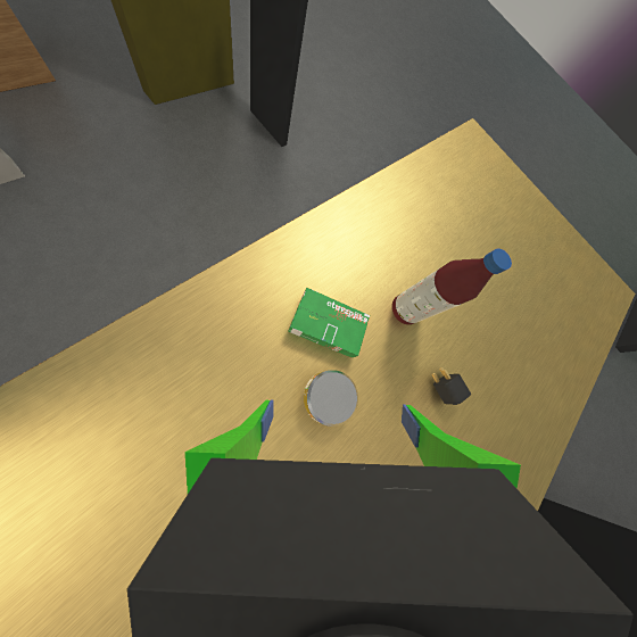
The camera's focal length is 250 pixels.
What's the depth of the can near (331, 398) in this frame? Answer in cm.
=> 38.2
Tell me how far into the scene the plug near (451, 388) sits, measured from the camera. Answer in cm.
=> 43.7
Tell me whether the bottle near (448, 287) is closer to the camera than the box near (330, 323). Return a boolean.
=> true
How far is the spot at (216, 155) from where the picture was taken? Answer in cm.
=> 133.7
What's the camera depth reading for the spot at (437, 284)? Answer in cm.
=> 37.7
